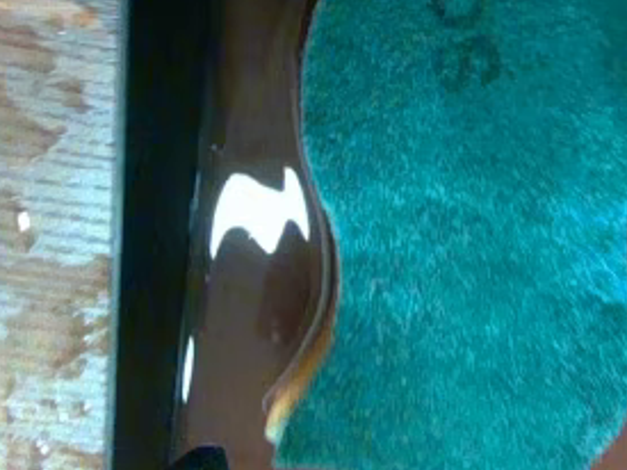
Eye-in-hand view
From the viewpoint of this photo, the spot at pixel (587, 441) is fifteen centimetres away.
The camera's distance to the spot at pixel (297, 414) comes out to sixteen centimetres.
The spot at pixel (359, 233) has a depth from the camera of fourteen centimetres.
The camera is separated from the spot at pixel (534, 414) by fifteen centimetres.
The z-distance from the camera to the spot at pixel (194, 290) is eighteen centimetres.
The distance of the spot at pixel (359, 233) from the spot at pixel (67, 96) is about seven centimetres.
